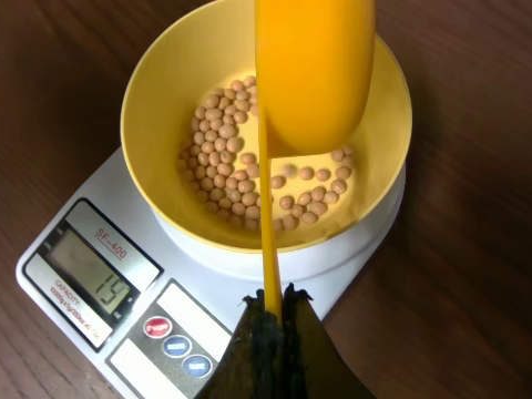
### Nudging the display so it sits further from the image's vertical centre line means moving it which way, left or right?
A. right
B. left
B

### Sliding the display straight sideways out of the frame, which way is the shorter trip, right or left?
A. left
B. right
A

